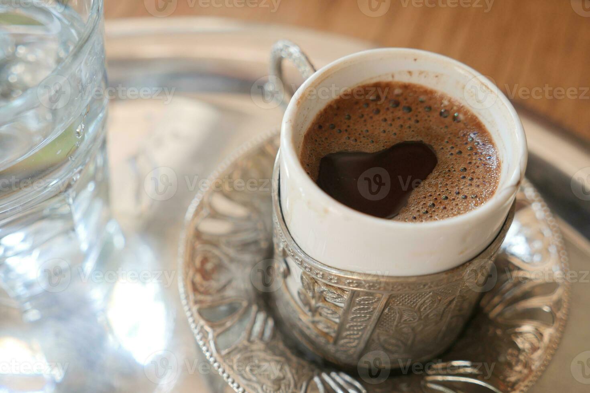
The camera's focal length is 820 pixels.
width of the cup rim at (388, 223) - 60 millimetres.
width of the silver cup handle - 17 millimetres.
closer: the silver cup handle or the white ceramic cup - The white ceramic cup.
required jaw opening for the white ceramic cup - 62 millimetres.
